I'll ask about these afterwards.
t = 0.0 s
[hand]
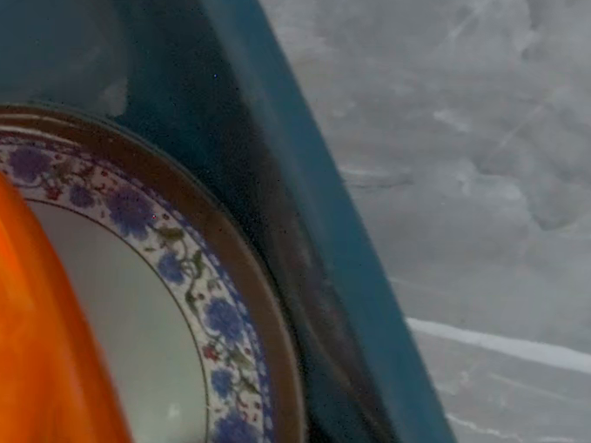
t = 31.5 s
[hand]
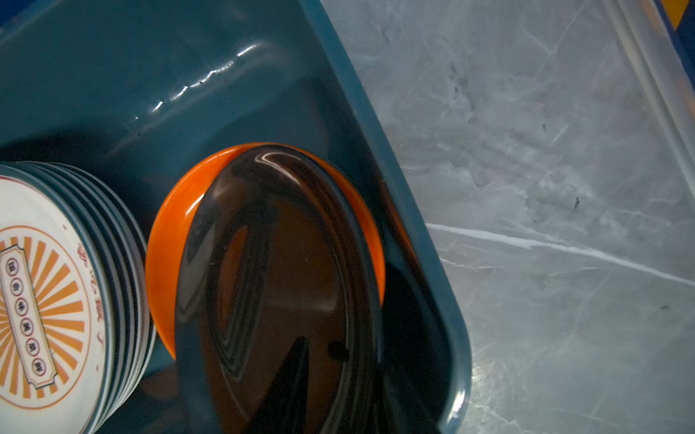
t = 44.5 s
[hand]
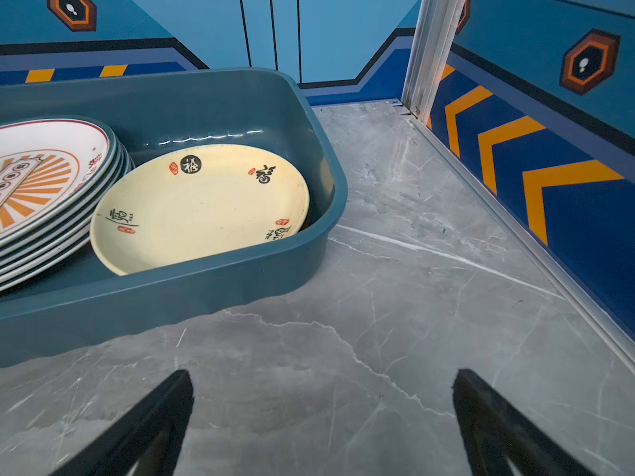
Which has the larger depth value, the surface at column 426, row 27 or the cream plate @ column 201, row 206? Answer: the surface at column 426, row 27
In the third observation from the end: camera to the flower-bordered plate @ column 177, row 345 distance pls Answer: 6.0 inches
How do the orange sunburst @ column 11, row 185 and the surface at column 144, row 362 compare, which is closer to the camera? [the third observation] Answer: the surface at column 144, row 362
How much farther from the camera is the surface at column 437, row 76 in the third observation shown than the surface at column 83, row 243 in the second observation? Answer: 10.6 inches
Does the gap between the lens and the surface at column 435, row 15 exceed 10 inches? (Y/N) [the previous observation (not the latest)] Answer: N
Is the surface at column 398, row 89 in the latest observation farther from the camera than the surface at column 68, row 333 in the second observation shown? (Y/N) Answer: Y
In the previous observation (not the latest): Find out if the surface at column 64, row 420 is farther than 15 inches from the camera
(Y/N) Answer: N
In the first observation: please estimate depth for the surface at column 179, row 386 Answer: 6.1 inches
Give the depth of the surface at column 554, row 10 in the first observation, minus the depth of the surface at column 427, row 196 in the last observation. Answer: -4.0 inches
